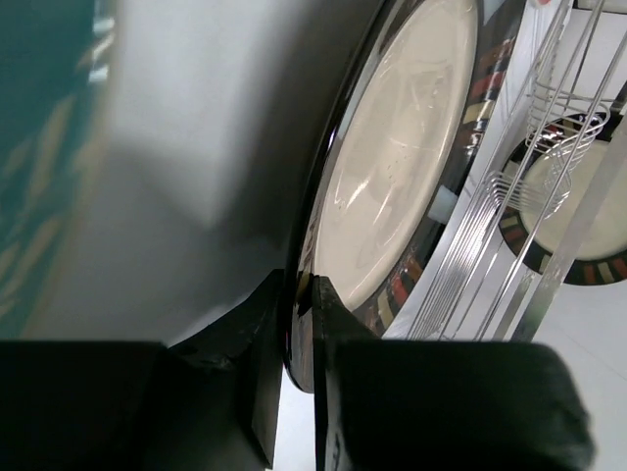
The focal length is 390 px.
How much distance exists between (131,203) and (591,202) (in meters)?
0.325

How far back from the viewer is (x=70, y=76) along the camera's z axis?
0.067 m

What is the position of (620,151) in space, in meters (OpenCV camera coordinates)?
(0.228, -0.065, 0.283)

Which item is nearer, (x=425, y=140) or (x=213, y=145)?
(x=213, y=145)

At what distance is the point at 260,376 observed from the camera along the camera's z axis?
0.285 ft

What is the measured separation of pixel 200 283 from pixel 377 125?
99 millimetres

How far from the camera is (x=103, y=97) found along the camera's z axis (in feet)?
0.239

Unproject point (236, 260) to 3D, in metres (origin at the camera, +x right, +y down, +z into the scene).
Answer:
(-0.026, 0.007, 0.130)

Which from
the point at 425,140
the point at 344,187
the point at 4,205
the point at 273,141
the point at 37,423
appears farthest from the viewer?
the point at 425,140

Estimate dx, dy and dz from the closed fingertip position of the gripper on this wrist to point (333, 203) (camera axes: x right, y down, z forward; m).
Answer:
(0.014, -0.031, 0.012)

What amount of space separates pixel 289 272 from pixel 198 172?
44mm

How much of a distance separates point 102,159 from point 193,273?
46mm

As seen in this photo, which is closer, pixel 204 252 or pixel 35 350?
pixel 35 350

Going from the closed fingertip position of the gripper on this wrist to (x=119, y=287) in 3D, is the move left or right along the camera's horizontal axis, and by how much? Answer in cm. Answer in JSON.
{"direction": "left", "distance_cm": 4.2}

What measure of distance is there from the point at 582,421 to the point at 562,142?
1.852 feet

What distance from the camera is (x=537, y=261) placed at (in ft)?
1.654

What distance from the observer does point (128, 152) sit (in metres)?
0.082

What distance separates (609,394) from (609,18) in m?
0.567

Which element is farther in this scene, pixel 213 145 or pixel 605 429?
pixel 605 429

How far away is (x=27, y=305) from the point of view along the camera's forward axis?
0.077 meters

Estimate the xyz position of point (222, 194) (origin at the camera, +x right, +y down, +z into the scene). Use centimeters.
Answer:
(-2.6, -1.3, 11.1)

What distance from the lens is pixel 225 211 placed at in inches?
4.53

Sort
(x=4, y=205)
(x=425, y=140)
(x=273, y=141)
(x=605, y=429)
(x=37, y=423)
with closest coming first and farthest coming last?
(x=37, y=423) → (x=4, y=205) → (x=273, y=141) → (x=425, y=140) → (x=605, y=429)

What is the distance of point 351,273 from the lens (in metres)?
0.205

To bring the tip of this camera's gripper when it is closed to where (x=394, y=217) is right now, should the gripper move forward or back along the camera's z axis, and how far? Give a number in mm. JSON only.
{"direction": "forward", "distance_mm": 72}

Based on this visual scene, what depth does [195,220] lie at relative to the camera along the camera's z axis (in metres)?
0.106

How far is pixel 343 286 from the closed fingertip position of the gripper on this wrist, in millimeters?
57
